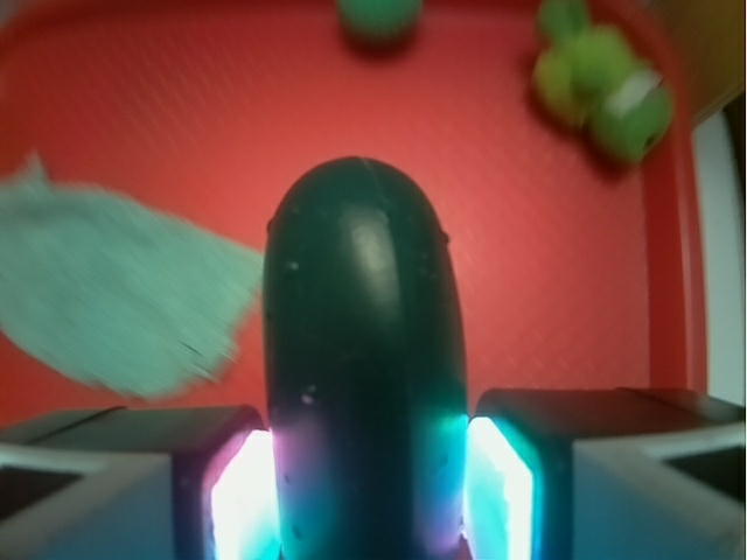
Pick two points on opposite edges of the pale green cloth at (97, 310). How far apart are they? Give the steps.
Actual size ≈ 9.1 cm
Edge pixels: (69, 377), (143, 207)
Apparent size = √((143 − 69)² + (377 − 207)²) = 185 px
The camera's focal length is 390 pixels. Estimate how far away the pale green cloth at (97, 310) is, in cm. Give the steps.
Depth = focal length × actual size ÷ apparent size = 390 × 9.1 ÷ 185 = 19.2 cm
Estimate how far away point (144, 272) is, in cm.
18.4
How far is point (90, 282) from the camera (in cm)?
18.5
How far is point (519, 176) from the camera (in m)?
0.185
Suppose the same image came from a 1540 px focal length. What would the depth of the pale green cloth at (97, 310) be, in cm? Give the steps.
Depth = focal length × actual size ÷ apparent size = 1540 × 9.1 ÷ 185 = 75.8 cm
